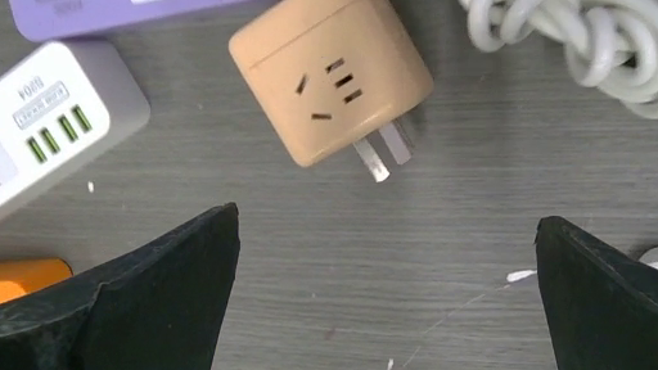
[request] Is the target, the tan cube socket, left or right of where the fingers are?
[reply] left
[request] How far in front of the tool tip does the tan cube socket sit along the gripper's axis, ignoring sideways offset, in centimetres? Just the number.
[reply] 7.4
